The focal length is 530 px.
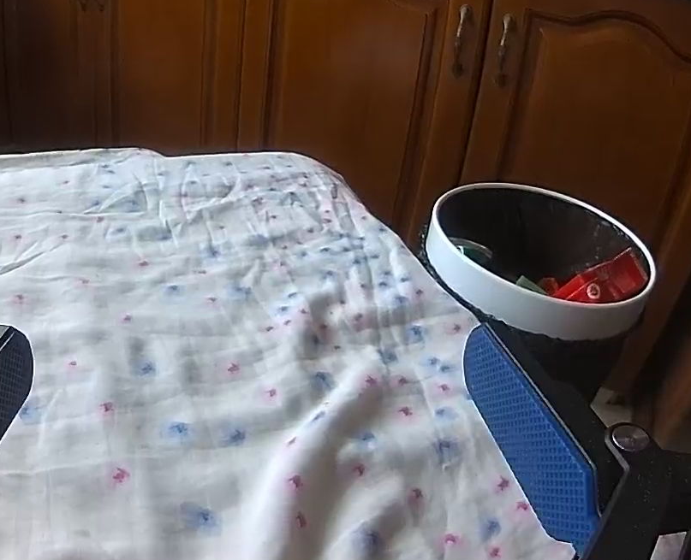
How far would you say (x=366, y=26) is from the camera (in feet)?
2.519

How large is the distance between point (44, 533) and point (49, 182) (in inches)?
12.72

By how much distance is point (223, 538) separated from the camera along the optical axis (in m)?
0.191

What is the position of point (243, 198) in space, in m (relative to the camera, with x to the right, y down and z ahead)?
(-0.083, -0.066, 0.422)

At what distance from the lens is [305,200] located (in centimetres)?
43.4

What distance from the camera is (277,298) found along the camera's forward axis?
32.6 cm

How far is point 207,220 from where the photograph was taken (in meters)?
0.389

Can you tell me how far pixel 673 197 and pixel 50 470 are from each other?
82.4 cm

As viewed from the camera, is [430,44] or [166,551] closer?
[166,551]

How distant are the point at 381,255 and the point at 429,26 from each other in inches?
20.14

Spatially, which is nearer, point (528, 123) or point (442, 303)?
point (442, 303)

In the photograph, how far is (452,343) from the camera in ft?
1.026

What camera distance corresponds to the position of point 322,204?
17.06 inches

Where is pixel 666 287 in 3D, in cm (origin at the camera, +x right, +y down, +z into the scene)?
(53.3, 3.9, 75.9)

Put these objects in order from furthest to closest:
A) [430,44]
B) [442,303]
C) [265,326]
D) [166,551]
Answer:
1. [430,44]
2. [442,303]
3. [265,326]
4. [166,551]

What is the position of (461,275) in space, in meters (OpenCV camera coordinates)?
(0.078, -0.001, 0.352)

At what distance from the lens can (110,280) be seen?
31.0 cm

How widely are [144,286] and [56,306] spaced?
57mm

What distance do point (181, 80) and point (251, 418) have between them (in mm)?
909

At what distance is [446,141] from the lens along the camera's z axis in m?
0.809

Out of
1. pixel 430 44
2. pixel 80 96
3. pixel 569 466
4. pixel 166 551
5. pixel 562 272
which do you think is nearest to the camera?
pixel 569 466

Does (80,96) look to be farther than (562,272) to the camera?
Yes

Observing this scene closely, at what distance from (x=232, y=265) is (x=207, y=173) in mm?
142
